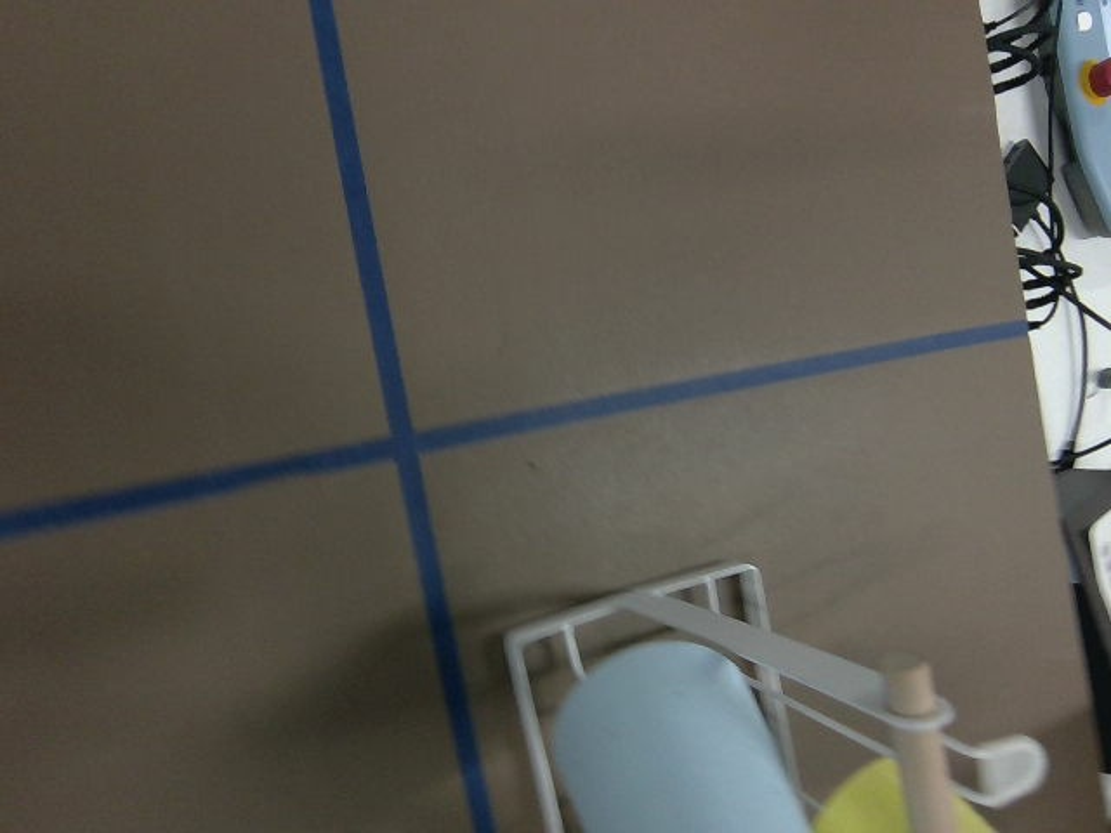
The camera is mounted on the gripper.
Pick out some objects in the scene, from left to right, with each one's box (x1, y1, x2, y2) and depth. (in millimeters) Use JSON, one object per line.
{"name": "white wire rack", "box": [505, 564, 1049, 833], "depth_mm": 405}
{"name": "light blue cup", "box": [552, 642, 811, 833], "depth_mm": 257}
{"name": "wooden dowel", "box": [882, 654, 958, 833], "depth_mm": 228}

